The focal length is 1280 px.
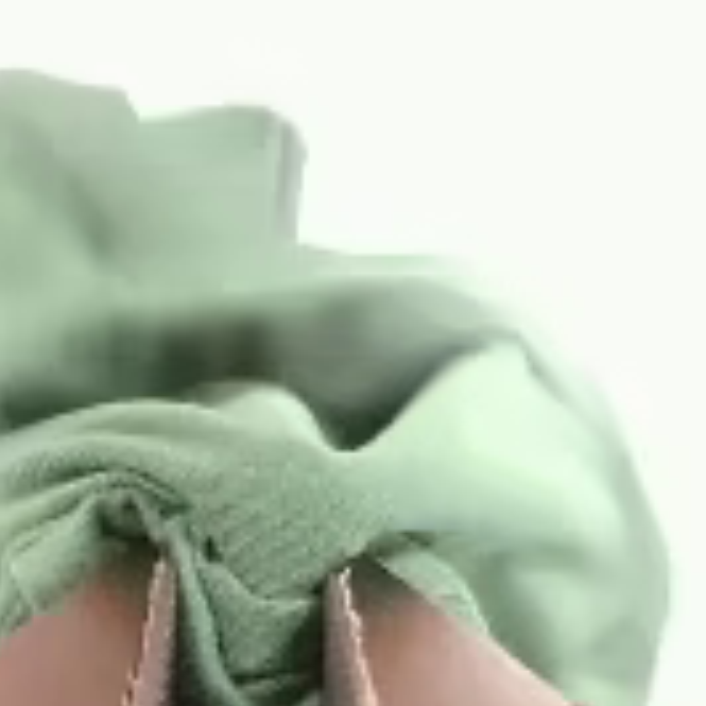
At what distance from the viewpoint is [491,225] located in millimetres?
392

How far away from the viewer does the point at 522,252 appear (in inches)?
15.46

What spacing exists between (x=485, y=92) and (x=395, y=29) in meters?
0.034

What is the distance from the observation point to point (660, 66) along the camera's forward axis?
407mm

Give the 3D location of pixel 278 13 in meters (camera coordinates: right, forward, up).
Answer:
(-0.022, 0.384, 0.102)

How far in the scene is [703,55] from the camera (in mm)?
409

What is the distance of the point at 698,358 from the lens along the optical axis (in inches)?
15.71

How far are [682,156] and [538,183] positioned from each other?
0.047 metres

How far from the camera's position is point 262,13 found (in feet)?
1.276

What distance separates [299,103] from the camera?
38.6cm

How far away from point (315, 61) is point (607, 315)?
0.386ft

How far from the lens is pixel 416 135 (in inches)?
15.60

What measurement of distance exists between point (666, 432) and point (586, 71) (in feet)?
0.375

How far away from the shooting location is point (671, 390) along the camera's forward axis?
0.397 m

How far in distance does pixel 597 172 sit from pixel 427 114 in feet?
0.182

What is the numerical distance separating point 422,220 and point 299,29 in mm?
68

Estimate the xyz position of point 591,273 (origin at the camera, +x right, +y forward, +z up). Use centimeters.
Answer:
(7.3, 39.6, 2.4)

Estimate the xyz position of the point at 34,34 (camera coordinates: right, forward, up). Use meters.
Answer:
(-0.096, 0.380, 0.096)
